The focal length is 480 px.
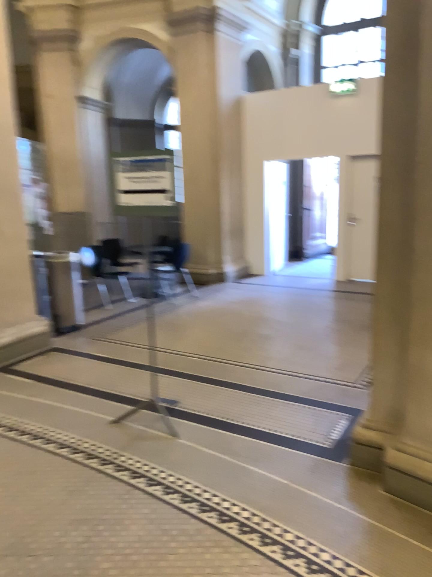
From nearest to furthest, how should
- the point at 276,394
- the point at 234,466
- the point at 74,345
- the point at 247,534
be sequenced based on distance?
the point at 247,534, the point at 234,466, the point at 276,394, the point at 74,345

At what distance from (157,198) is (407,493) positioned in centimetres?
216

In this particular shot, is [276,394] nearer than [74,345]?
Yes

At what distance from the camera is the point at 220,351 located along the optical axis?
4676mm

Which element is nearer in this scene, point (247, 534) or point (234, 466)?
point (247, 534)

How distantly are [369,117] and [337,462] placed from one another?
1.90m

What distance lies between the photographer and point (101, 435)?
314 centimetres

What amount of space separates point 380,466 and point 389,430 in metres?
0.22

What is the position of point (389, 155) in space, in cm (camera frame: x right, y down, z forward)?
(87, -63, 241)

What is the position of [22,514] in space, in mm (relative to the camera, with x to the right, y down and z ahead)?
(-959, 1153, 2400)

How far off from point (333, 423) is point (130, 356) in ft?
7.05

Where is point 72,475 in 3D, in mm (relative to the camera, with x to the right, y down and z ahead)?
(-804, 1085, 2707)

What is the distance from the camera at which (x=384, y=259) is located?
2.51m

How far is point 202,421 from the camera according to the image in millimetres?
3285

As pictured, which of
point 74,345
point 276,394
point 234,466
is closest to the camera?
point 234,466

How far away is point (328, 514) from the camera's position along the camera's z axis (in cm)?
231

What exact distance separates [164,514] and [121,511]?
0.22 m

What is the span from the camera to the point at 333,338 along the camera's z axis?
4852 mm

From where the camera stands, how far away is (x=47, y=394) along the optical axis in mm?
3812

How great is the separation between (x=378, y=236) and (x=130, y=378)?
8.07 feet

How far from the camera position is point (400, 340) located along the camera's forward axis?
2557 millimetres

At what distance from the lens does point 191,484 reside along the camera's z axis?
259cm
